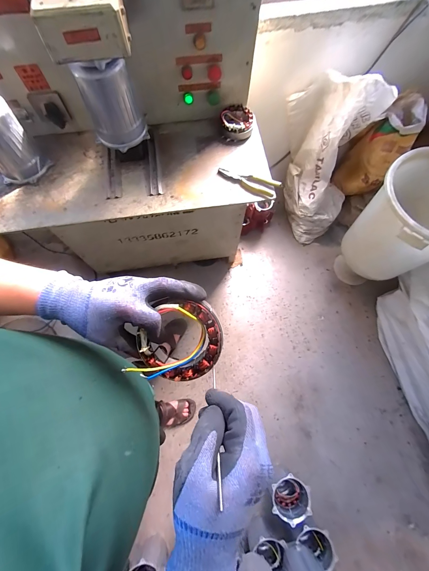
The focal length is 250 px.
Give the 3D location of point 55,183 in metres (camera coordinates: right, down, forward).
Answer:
(-0.487, -0.310, 0.764)

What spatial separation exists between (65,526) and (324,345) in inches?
55.55

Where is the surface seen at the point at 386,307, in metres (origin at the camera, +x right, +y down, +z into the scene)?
(0.920, 0.122, 1.346)

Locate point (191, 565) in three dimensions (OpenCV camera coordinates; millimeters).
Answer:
(-18, 225, 196)

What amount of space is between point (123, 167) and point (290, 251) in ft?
3.643

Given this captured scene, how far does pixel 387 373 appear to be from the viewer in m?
1.354

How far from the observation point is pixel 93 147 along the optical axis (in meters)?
0.815

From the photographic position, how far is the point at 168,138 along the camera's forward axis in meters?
0.844

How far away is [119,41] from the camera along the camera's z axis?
0.486 m

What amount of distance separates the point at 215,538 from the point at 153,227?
1026 millimetres

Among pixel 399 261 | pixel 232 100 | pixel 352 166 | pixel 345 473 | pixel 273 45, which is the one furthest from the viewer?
pixel 352 166

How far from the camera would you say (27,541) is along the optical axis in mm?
178

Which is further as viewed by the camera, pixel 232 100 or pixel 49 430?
pixel 232 100

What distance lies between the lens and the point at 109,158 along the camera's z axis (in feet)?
2.623

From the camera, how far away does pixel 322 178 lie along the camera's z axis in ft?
4.204

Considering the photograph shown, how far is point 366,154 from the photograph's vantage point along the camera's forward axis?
128.1 centimetres

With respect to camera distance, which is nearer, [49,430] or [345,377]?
[49,430]

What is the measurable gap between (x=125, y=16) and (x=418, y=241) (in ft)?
3.317

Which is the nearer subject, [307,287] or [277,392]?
[277,392]

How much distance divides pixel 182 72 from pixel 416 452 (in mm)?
1863

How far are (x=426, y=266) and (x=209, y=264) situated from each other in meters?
1.085

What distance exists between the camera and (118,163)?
800 mm

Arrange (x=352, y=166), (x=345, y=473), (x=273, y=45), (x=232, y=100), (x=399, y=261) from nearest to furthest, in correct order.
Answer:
(x=232, y=100) < (x=273, y=45) < (x=399, y=261) < (x=345, y=473) < (x=352, y=166)
